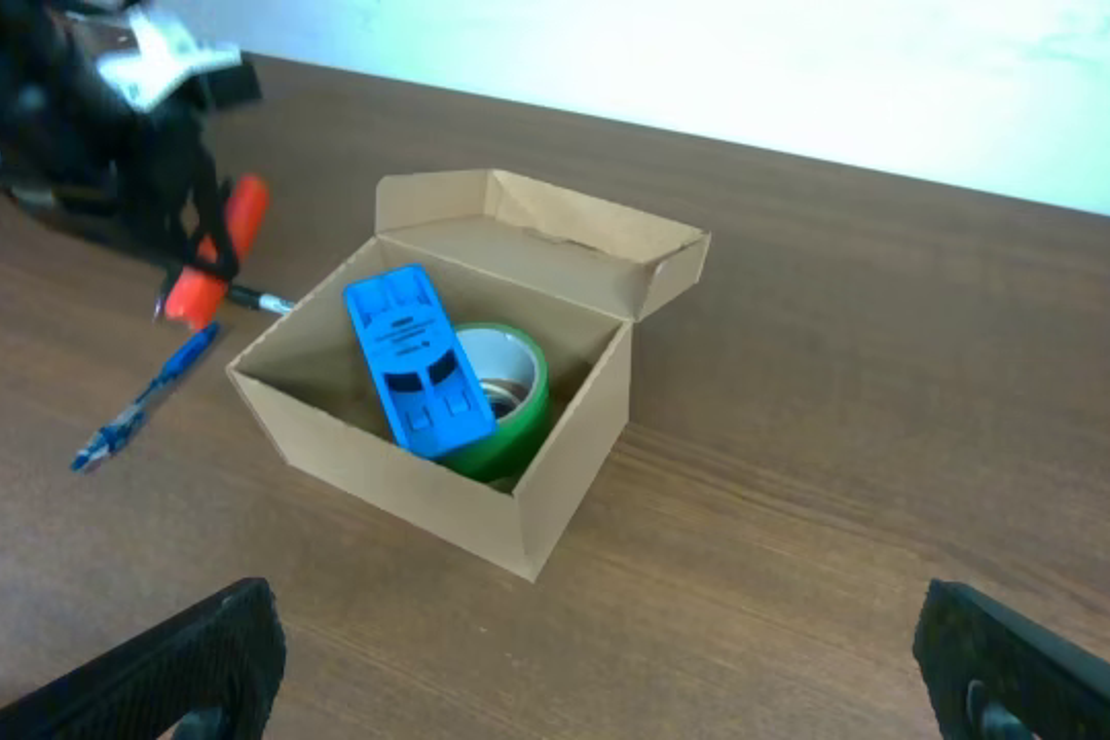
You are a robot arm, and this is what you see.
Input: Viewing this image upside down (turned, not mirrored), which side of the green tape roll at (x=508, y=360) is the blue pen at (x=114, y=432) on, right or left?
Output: Right.
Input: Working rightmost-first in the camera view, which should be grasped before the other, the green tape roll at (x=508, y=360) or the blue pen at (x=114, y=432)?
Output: The green tape roll.
